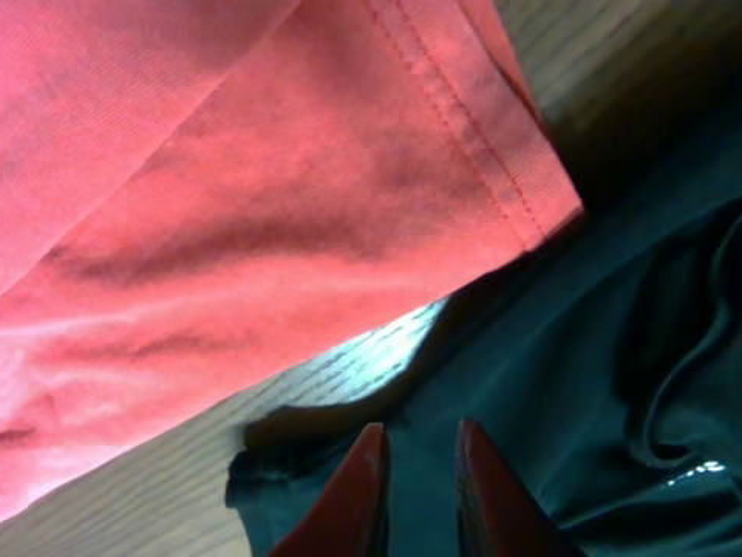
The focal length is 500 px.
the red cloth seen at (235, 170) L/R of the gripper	left
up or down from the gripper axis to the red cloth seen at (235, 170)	up
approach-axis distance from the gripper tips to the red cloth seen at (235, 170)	6.0 centimeters
